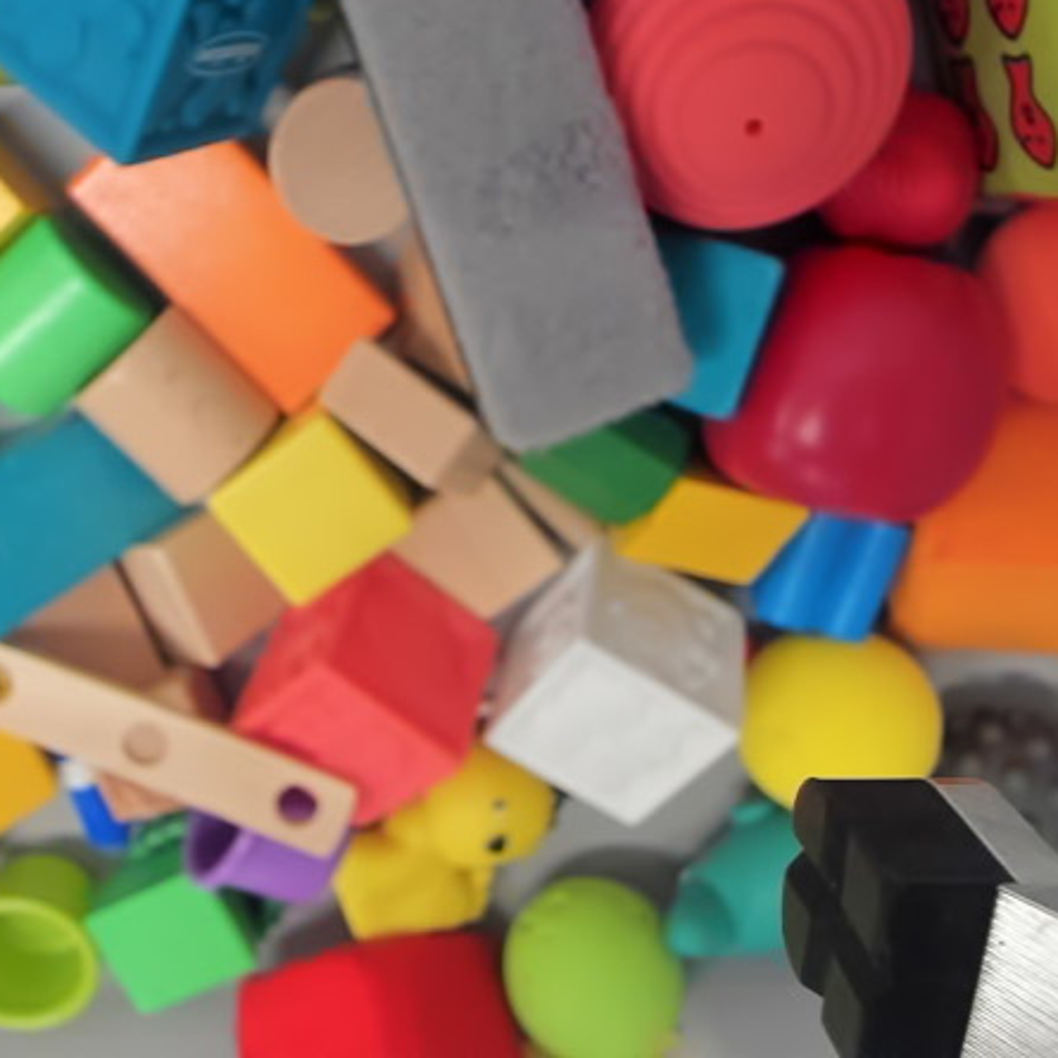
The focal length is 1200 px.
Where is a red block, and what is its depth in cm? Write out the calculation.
Position in the image: (367, 683)
Opposite edges: (315, 763), (446, 594)
Span in the image = sqrt((446 - 315)^2 + (763 - 594)^2) = 214 px
True span: about 6.6 cm
Distance = focal length * true span / span in the image = 1200 * 6.6 / 214 = 37.0 cm
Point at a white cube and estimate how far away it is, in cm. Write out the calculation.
Position in the image: (621, 676)
Opposite edges: (519, 627), (734, 744)
Span in the image = sqrt((734 - 519)^2 + (744 - 627)^2) = 245 px
True span: about 7.6 cm
Distance = focal length * true span / span in the image = 1200 * 7.6 / 245 = 37.2 cm
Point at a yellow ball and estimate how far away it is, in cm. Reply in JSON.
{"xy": [833, 707], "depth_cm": 36.7}
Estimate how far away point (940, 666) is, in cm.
41.4
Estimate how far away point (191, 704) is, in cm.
39.0
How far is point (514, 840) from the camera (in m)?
0.393
